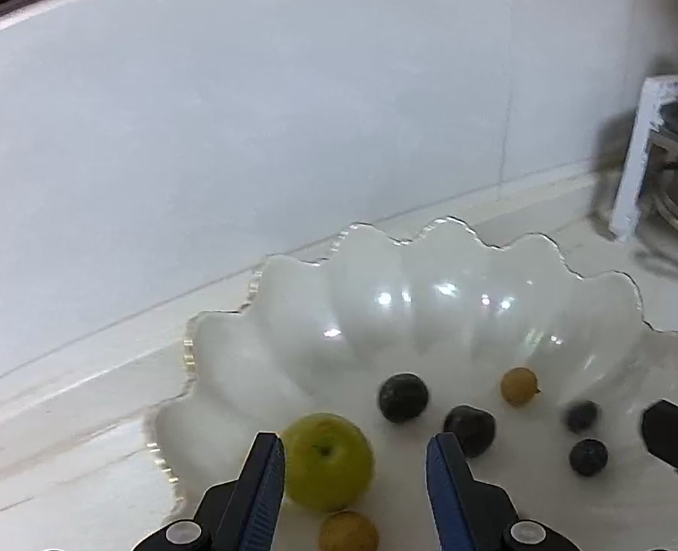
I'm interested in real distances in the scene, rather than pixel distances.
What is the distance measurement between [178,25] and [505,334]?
0.864ft

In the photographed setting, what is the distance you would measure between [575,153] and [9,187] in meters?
0.458

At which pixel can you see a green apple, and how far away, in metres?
(328, 462), 0.196 metres

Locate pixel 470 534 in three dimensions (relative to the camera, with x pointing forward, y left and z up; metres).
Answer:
(0.070, -0.023, -0.045)

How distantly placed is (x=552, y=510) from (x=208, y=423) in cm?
18.4

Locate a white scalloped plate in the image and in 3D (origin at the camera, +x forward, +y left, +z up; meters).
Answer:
(437, 297), at (0.304, -0.065, -0.014)

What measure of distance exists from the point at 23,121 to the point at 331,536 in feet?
0.803

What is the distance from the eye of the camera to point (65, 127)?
19.3 cm

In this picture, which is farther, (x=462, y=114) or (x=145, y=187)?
(x=462, y=114)

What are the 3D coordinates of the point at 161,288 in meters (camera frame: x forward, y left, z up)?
(0.268, 0.108, -0.006)

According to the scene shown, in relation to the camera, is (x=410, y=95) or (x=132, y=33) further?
(x=410, y=95)

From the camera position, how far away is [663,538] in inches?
5.87

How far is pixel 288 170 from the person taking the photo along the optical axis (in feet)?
0.897

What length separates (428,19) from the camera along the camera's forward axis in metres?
0.261

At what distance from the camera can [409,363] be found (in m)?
0.290

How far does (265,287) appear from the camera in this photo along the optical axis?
273 millimetres

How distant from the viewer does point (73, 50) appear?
17.6 cm

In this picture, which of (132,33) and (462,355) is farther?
(462,355)

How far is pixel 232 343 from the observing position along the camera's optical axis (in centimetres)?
25.1
